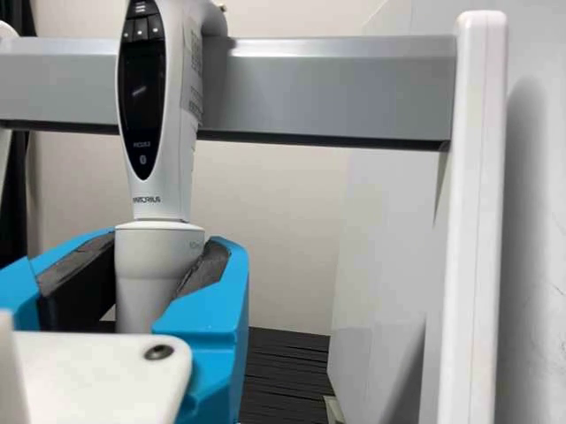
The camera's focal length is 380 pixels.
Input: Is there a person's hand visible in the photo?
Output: No, there is no person's hand visible in the photo.
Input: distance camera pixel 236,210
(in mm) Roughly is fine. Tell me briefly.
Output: Somewhere near 903 mm.
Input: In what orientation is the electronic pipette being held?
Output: Upright, roughly vertical
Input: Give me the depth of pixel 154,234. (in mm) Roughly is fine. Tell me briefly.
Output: 112 mm or so.
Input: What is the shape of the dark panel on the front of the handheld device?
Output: The dark panel is an elongated shape that tapers to a point at its lower end.
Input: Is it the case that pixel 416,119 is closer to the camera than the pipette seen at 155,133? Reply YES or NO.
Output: NO
